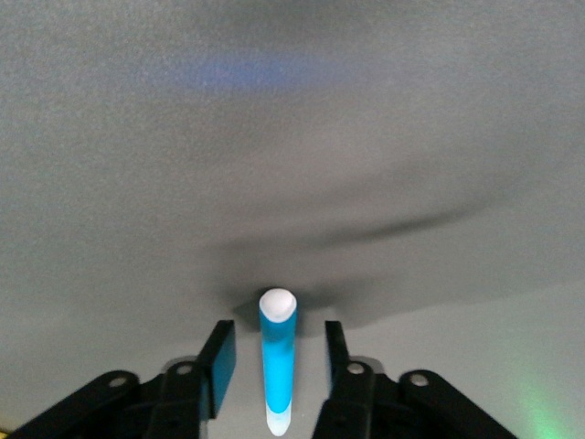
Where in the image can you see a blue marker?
(x=277, y=361)
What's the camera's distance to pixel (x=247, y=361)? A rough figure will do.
18 cm
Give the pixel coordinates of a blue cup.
Can't see any blue cup
